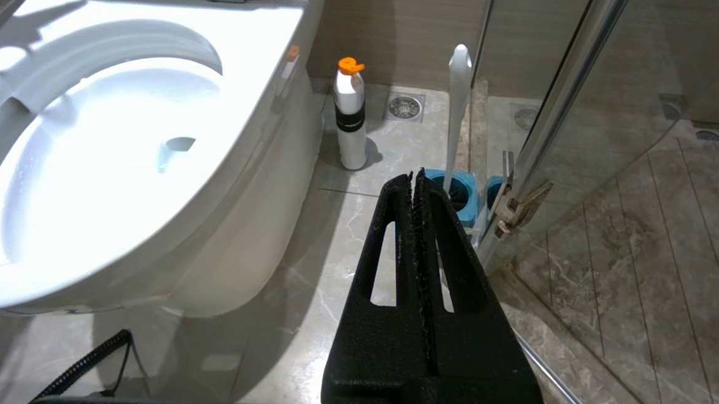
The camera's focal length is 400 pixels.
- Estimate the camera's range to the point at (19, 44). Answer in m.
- Close to 0.54 m.
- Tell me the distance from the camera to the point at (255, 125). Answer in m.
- Roughly 0.48 m from the viewpoint.
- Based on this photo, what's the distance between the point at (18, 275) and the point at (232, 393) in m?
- Roughly 0.43 m in a straight line.
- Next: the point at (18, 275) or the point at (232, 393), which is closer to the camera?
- The point at (18, 275) is closer to the camera.
